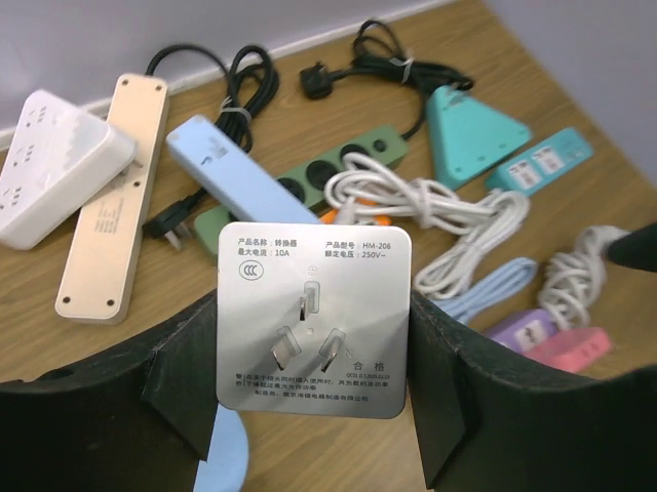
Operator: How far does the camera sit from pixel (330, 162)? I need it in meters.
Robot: 0.418 m
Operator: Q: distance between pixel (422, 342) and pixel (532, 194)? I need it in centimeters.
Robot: 47.7 cm
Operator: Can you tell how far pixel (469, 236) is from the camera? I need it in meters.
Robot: 0.434 m
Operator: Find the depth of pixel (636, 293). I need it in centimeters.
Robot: 49.4 cm
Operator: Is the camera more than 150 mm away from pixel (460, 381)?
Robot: no
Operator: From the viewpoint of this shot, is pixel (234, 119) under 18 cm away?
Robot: no
